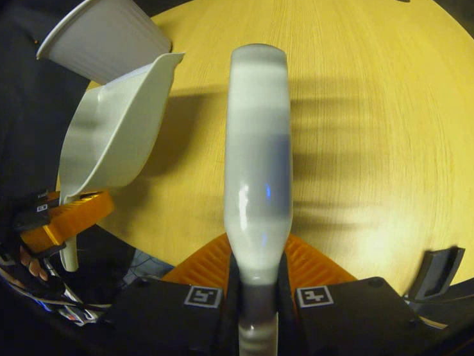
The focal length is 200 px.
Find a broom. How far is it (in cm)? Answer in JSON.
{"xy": [258, 150], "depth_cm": 10.1}
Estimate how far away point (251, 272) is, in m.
0.090
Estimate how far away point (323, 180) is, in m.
0.207
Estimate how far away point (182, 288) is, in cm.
6.6
